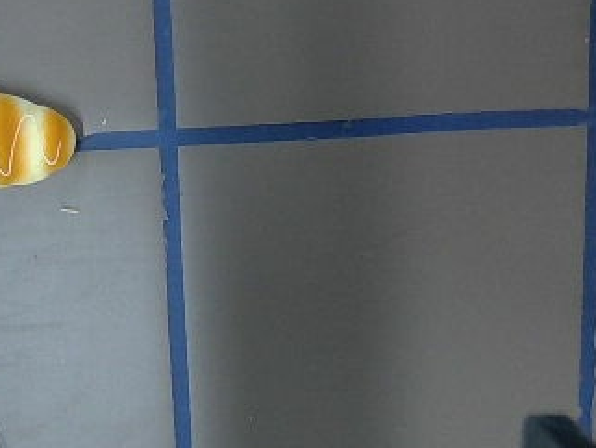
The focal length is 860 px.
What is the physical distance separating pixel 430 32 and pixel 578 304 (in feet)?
0.592

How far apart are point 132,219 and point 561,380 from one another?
0.270 meters

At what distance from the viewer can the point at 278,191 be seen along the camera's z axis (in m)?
0.496

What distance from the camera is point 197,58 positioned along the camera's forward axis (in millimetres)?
482

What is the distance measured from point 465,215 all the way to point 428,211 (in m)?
0.021

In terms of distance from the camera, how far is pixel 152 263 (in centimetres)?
49.2

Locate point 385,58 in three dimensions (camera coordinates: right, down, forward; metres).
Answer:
(0.049, -0.093, 0.495)

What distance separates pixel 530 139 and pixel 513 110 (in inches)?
0.77

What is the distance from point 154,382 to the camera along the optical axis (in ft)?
1.642

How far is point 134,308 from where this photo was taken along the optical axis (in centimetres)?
49.4

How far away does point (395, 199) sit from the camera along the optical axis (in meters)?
0.505

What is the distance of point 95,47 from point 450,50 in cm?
20.0

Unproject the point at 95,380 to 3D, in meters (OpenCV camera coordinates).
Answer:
(-0.119, 0.092, 0.496)

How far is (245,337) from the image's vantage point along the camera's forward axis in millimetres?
504

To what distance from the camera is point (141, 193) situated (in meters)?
0.486

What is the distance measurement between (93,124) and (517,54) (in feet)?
0.796

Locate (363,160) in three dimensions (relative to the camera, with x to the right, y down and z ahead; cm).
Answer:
(3.7, -3.7, 50.0)

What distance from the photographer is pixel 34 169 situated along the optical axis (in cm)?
47.0
